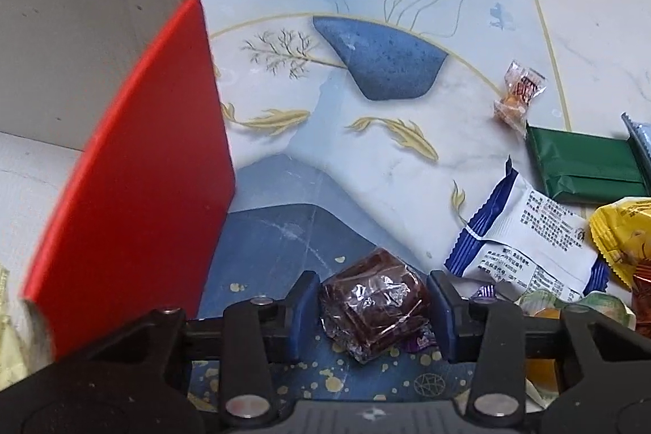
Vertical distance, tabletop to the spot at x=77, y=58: 3in.
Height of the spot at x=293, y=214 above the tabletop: 0in.
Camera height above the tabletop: 7in.
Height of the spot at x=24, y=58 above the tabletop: 3in.
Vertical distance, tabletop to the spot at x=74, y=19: 4in.
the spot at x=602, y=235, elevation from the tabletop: 1in.
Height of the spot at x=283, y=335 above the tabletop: 3in.
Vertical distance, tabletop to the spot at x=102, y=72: 3in.
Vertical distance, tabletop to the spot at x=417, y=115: 0in.
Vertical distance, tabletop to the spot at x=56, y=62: 3in.
